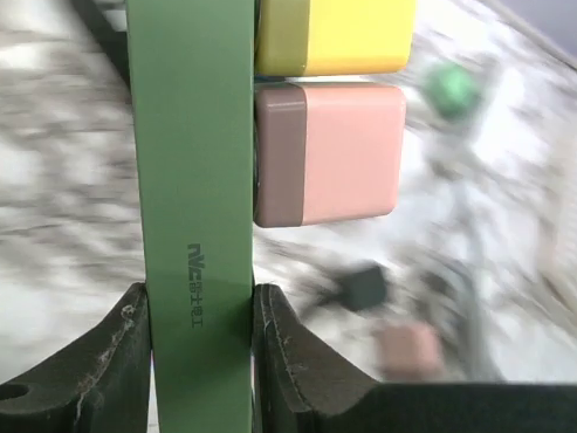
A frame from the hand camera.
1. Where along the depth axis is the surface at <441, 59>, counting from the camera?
Close to 58.9 cm.
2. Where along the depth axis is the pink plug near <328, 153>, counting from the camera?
Close to 14.9 cm.
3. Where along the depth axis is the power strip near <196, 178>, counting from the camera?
Close to 12.2 cm.
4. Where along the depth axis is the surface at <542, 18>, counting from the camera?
Close to 76.6 cm.
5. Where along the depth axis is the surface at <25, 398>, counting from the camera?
Close to 6.3 cm.
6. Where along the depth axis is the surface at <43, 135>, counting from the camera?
Close to 27.9 cm.
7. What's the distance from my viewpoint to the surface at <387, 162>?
Estimated at 15.7 cm.
